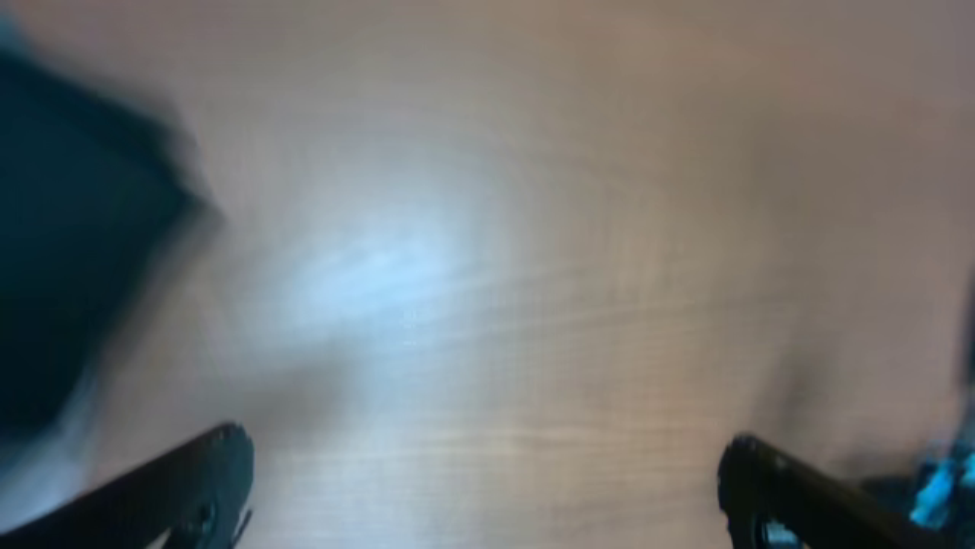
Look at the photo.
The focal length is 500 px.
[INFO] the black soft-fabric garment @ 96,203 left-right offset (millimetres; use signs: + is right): -211
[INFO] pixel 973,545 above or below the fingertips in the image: below
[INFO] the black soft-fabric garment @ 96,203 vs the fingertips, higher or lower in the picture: higher
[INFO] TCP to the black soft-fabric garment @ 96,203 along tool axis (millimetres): 182
